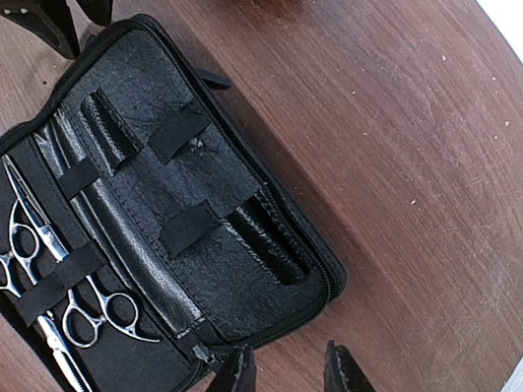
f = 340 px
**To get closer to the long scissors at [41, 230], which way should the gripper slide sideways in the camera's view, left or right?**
Left

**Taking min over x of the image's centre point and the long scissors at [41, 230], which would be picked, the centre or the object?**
The object

